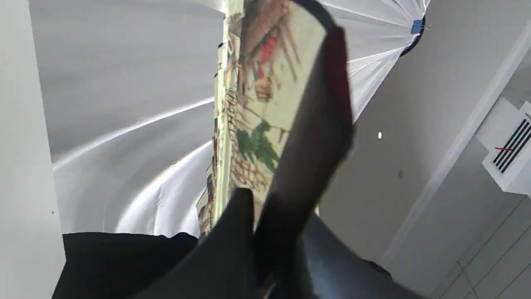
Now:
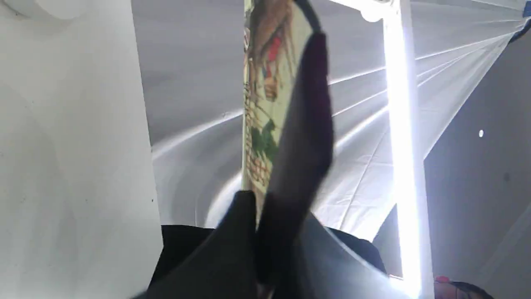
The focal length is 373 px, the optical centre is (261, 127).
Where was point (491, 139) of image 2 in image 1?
[387, 140]
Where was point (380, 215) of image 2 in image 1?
hidden
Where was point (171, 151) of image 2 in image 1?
[75, 161]
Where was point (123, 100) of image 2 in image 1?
[16, 108]
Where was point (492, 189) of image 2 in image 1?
[388, 186]
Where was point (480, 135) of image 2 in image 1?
[379, 137]
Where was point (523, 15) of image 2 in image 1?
[411, 32]
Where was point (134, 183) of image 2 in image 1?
[31, 199]
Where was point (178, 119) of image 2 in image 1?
[83, 125]
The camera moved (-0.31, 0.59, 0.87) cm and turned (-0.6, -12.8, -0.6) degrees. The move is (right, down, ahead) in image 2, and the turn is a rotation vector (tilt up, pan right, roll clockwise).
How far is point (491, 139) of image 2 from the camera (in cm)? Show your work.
Same point in image 1: (387, 140)
Lens distortion: small
Without the rotation = (387, 140) rotated by (0.6, 12.8, 0.6) degrees = (489, 139)
Disparity in x = 489 - 491 = -2 px, too small to triangulate
Depth ≈ 348.1 cm
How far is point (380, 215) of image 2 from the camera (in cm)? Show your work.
Same point in image 1: hidden, so can't triangulate
Depth ≈ 211.3 cm
